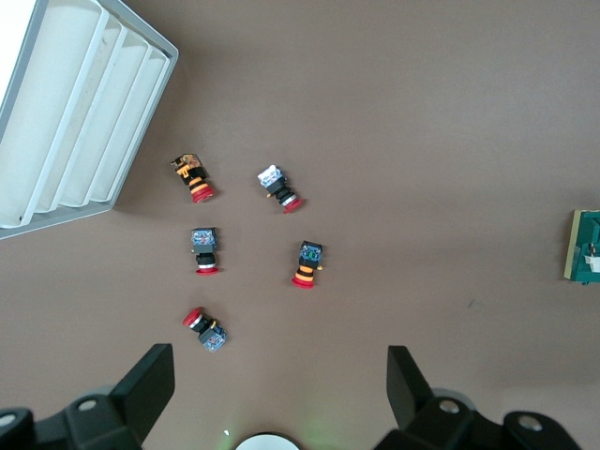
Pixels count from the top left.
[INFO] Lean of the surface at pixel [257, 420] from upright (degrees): 90°
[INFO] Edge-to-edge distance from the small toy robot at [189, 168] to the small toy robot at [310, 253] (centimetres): 16.7cm
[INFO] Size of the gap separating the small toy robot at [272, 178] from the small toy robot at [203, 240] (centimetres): 10.9cm
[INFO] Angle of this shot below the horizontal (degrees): 79°
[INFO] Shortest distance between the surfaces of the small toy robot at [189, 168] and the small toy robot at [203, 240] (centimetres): 4.3cm
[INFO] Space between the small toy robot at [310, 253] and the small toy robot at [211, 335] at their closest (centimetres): 16.1cm
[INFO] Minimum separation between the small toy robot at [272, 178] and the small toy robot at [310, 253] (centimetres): 5.5cm
